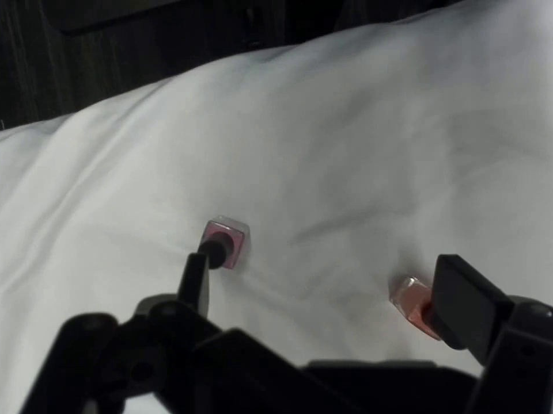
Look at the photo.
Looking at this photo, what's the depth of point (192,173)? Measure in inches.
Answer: 12.6 in
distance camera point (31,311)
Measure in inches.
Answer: 12.8 in
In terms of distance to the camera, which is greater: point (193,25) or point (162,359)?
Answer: point (193,25)
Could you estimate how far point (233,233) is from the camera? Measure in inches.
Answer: 11.2 in
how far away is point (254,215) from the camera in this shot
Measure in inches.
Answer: 12.6 in
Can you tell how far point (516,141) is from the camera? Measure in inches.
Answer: 12.4 in
